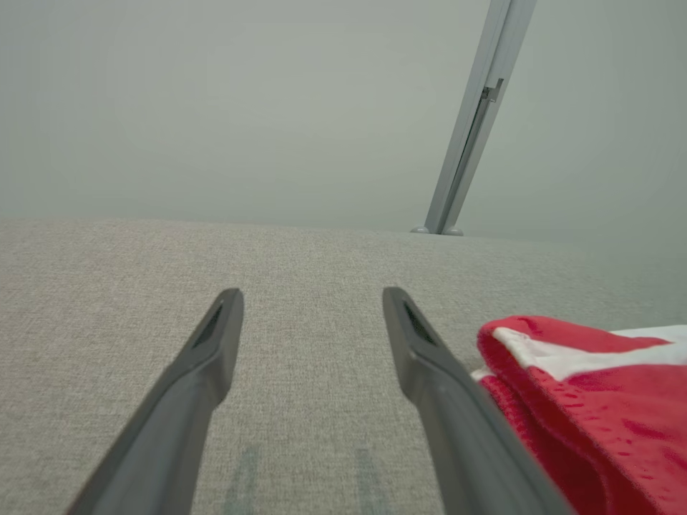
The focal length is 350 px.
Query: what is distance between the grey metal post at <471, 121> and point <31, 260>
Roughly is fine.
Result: about 621 millimeters
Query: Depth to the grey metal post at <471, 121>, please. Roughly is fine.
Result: about 607 millimeters
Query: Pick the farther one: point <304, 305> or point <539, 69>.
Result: point <539, 69>
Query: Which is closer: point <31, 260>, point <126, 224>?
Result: point <31, 260>
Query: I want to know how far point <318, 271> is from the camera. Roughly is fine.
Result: about 275 millimeters
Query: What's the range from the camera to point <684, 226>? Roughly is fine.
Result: about 768 millimeters
